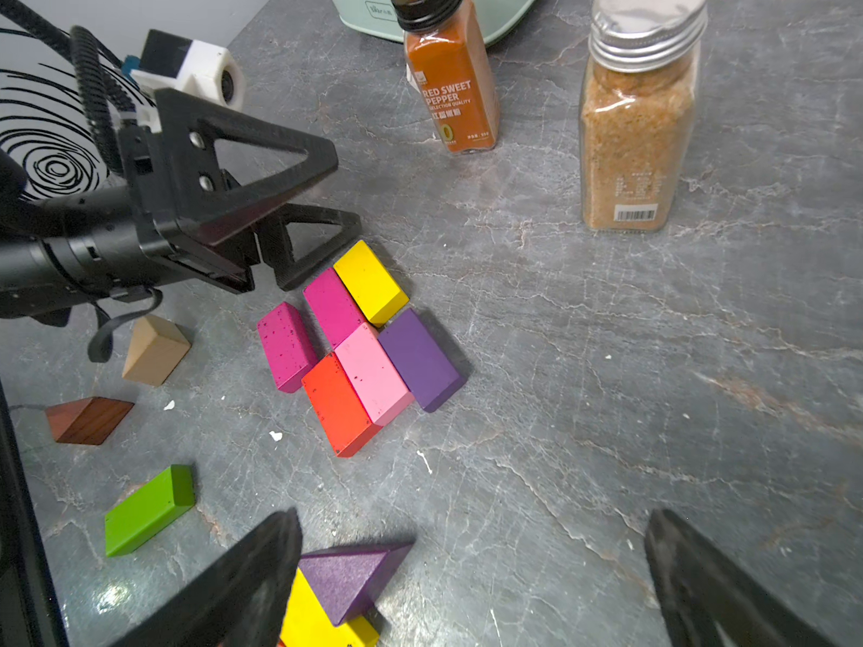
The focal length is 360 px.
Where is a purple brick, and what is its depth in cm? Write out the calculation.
Position in the image: (424, 367)
Edge pixels: (390, 323), (447, 398)
Span in the image = √((447 - 390)² + (398 - 323)²) = 94 px
Real span ≈ 6.2 cm
Depth = focal length · real span / span in the image = 360 · 6.2 / 94 = 23.7 cm
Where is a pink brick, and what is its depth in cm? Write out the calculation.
Position in the image: (291, 356)
Edge pixels: (274, 309), (301, 385)
Span in the image = √((301 - 274)² + (385 - 309)²) = 81 px
Real span ≈ 6.1 cm
Depth = focal length · real span / span in the image = 360 · 6.1 / 81 = 27.1 cm
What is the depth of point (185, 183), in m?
0.167
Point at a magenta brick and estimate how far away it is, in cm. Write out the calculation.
Position in the image: (338, 313)
Edge pixels: (316, 318), (350, 296)
Span in the image = √((350 - 316)² + (318 - 296)²) = 40 px
Real span ≈ 2.9 cm
Depth = focal length · real span / span in the image = 360 · 2.9 / 40 = 26.1 cm
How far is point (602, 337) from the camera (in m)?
0.213
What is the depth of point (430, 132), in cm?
31.7
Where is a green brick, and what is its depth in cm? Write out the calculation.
Position in the image: (165, 497)
Edge pixels: (134, 493), (162, 529)
Span in the image = √((162 - 134)² + (529 - 493)²) = 46 px
Real span ≈ 3.3 cm
Depth = focal length · real span / span in the image = 360 · 3.3 / 46 = 25.8 cm
